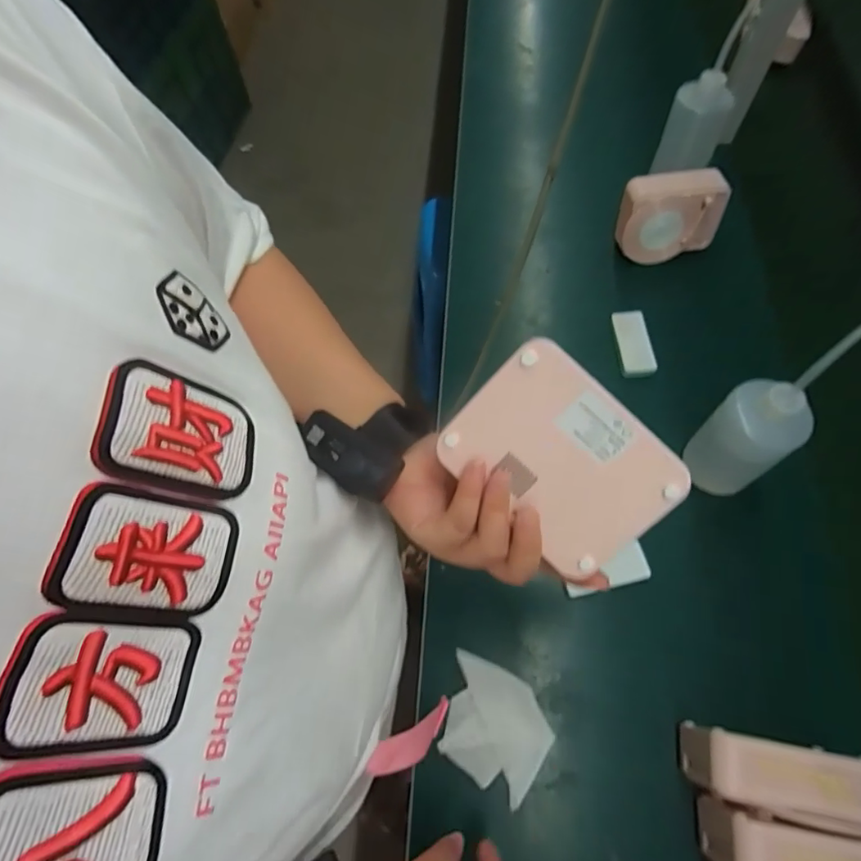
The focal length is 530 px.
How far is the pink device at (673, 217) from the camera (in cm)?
73.4
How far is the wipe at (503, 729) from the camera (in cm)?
52.6
